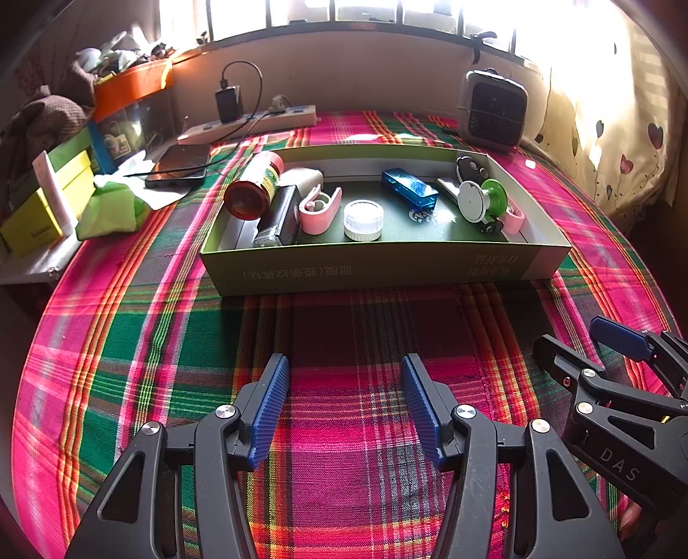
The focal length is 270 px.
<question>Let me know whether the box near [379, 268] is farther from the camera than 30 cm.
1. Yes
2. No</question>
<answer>2.</answer>
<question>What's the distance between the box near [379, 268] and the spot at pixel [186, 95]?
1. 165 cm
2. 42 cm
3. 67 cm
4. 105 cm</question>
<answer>3.</answer>
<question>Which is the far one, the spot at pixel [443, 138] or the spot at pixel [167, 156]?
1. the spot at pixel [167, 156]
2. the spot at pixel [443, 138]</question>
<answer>2.</answer>
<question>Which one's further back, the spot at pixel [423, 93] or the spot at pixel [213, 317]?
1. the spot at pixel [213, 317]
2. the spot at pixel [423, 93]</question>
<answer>2.</answer>
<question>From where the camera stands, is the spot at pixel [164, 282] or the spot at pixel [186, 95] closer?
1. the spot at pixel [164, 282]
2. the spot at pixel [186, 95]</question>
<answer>1.</answer>
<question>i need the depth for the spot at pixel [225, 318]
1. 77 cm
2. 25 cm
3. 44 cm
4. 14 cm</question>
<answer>4.</answer>
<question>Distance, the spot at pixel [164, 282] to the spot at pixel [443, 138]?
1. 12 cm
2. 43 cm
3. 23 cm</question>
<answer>2.</answer>
